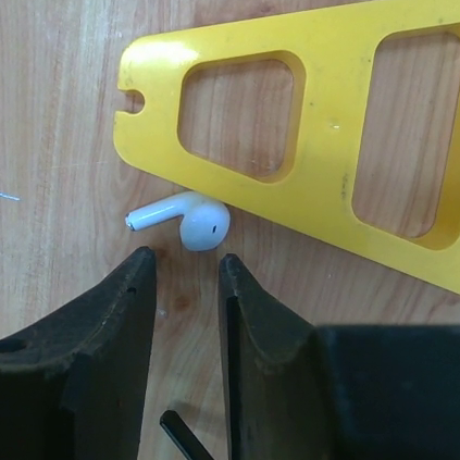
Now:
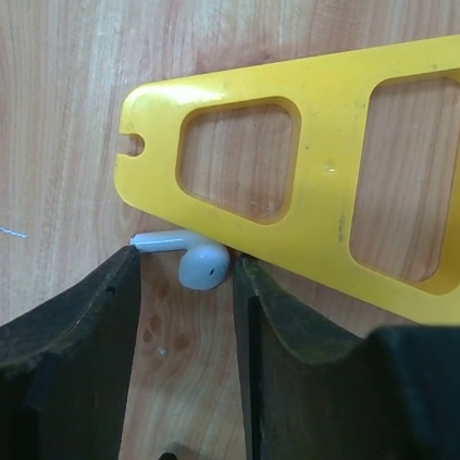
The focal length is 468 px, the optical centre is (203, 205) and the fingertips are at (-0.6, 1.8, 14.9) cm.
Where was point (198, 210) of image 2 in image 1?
[199, 169]
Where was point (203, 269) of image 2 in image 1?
[205, 227]
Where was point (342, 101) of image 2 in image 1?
[347, 56]
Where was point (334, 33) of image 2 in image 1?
out of view
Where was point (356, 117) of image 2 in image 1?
[361, 73]
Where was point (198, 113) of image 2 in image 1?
[198, 69]
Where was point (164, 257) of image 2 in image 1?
[164, 223]
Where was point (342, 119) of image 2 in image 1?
[346, 74]
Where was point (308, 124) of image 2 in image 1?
[313, 80]
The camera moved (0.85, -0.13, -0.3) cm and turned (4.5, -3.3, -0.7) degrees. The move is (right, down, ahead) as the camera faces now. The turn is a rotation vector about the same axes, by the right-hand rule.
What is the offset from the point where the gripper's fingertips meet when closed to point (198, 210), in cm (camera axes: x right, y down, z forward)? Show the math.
In image 1: (199, 169)
Lens distortion: small
With the camera's turn undone = (199, 169) rotated by (-4.5, 3.3, 0.7) degrees = (226, 206)
Parallax in x = 226 - 198 = 28 px
Pixels from centre = 226 - 203 = 23 px
Depth = (focal length · move right - pixels from centre · move ahead) / parallax = (468 · 0.85 - 23 · (-0.3)) / 28 = (397.8 - (-6.9)) / 28 = 404.7 / 28 = 14.5 cm
Right of the camera = (x - centre x) · depth / focal length = (198 - 203) · 14.5 / 468 = -0.2 cm
Down from the camera = (y - centre y) · depth / focal length = (210 - 205) · 14.5 / 468 = 0.2 cm
Offset = (right, down, depth) - fingertips = (-0.2, 0.2, 14.5) - (-0.6, 1.8, 14.9) = (0.4, -1.6, -0.4) cm
Between the fingers? maybe
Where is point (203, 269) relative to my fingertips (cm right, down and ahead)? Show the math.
In image 1: (205, 227)
Lens distortion: small
With the camera's turn undone = (205, 227) rotated by (-4.5, 3.3, 0.7) degrees = (232, 264)
Parallax in x = 232 - 203 = 29 px
Pixels from centre = 232 - 203 = 29 px
Depth = (focal length · move right - pixels from centre · move ahead) / parallax = (468 · 0.85 - 29 · (-0.3)) / 29 = (397.8 - (-8.7)) / 29 = 406.5 / 29 = 14.0 cm
Right of the camera = (x - centre x) · depth / focal length = (203 - 203) · 14.0 / 468 = 0.0 cm
Down from the camera = (y - centre y) · depth / focal length = (269 - 205) · 14.0 / 468 = 1.9 cm
Offset = (right, down, depth) - fingertips = (0.0, 1.9, 14.0) - (-0.6, 1.8, 14.9) = (0.6, 0.1, -0.9) cm
Between the fingers? yes
